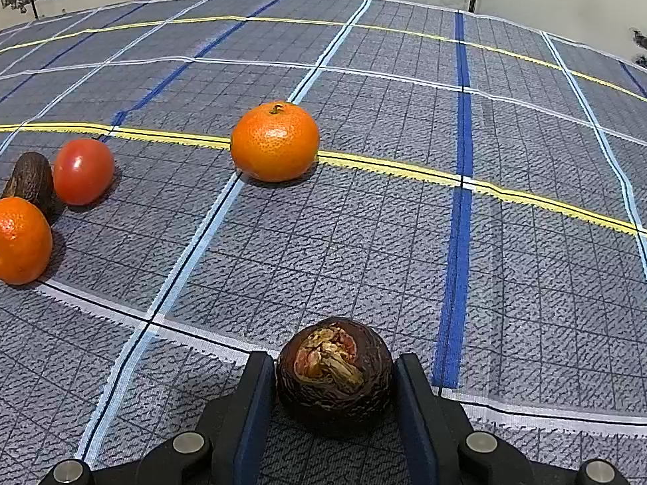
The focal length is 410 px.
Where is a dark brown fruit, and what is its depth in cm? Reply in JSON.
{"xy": [32, 174], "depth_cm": 15.4}
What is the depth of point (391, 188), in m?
0.185
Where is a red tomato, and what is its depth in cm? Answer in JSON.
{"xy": [84, 168], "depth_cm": 16.4}
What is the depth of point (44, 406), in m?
0.114
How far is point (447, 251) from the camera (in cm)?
16.1
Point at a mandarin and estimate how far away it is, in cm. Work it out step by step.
Location: (275, 138)
Endpoints: (230, 142), (318, 142)
Size in pixels = 318 − 230 = 88 px
Physical size ≈ 3.9 cm
Distance from the camera = focal length × physical size / size in pixels = 410 × 3.9 / 88 = 18.2 cm
